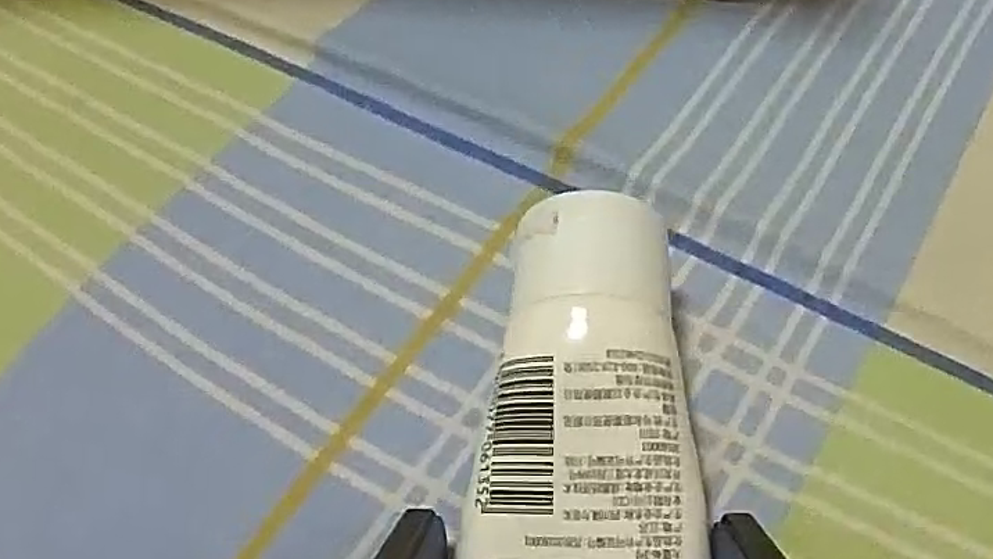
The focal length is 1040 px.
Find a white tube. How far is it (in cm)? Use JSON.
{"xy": [581, 512], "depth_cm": 13.3}
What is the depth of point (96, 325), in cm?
19.7
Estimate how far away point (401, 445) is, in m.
0.183
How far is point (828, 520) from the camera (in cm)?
17.4
